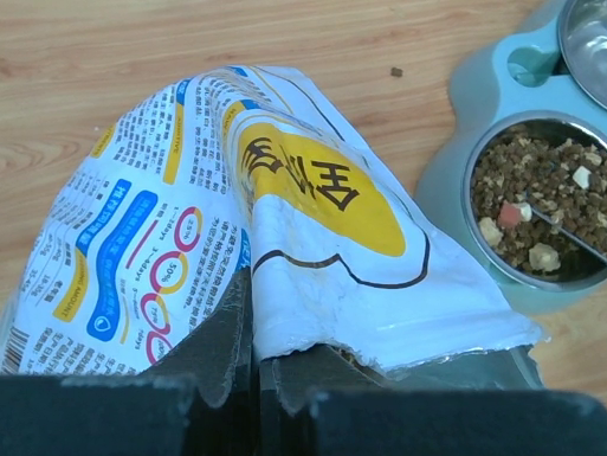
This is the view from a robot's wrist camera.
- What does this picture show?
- A dark gripper is at a printed, opened bag on a wooden surface, next to a light blue holder with metal bowls, one of which has brown crumbly bits in it.
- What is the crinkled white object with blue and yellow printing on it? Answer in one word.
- Bag
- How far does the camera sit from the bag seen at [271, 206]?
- ~0.139 m
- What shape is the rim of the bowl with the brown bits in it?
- The rim is round.
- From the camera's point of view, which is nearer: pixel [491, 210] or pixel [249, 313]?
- pixel [249, 313]
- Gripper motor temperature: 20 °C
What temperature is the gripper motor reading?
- The gripper motor is reading 20 °C.
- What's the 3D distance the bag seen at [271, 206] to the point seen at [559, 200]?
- ~0.314 m
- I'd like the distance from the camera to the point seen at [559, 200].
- ~0.386 m
